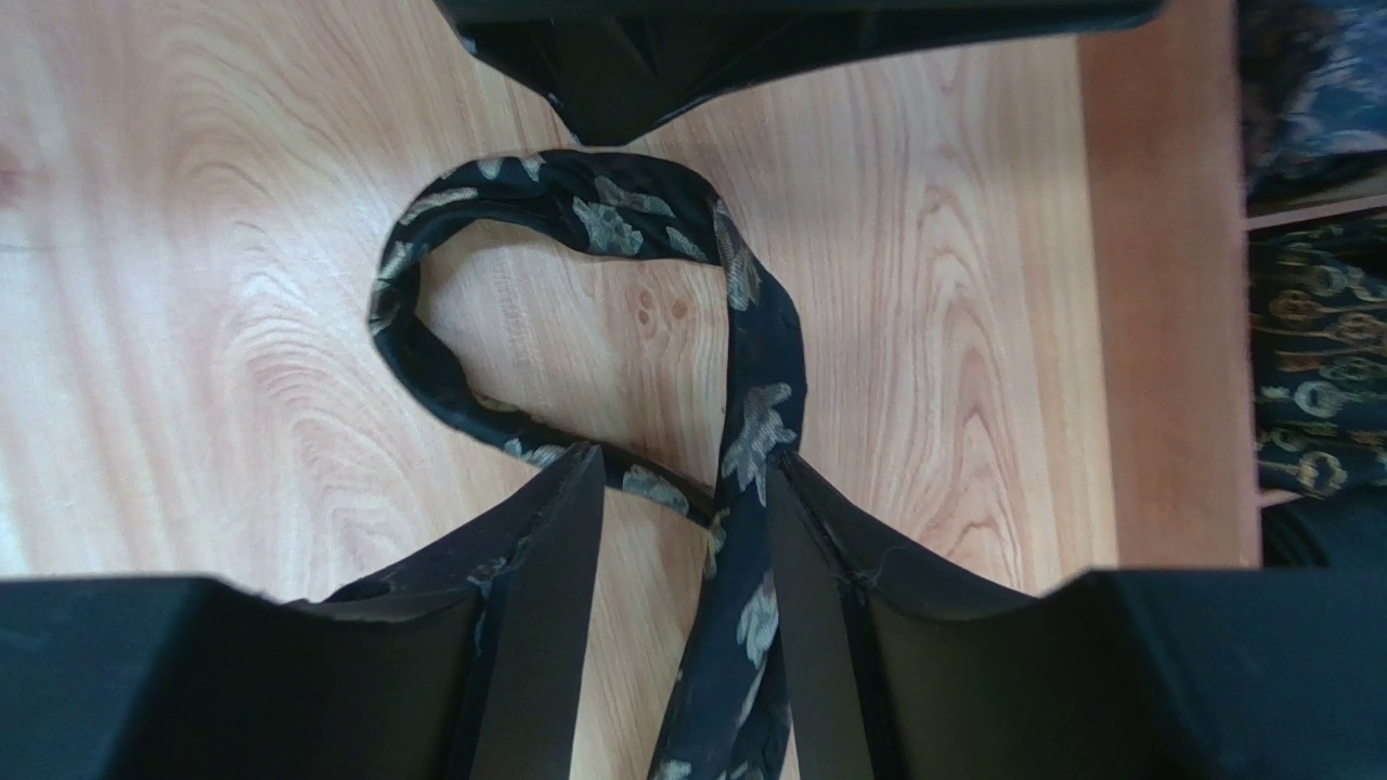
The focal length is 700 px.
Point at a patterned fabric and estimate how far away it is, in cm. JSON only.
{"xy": [1317, 267], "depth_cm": 18.2}
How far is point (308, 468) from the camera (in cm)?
19.6
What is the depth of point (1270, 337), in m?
0.197
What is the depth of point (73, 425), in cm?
18.2
